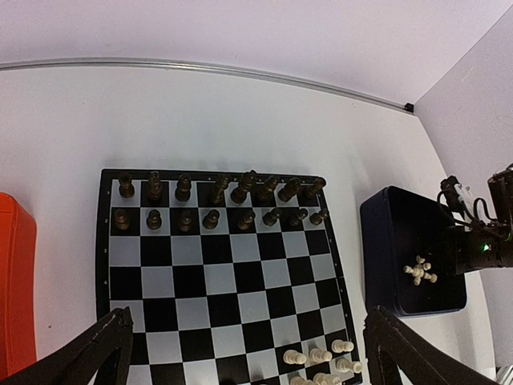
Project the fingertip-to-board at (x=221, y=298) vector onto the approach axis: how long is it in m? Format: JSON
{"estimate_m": 0.123}
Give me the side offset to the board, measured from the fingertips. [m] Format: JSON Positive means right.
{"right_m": -0.027}
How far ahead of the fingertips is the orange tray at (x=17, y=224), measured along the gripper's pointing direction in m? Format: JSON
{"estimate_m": 0.092}
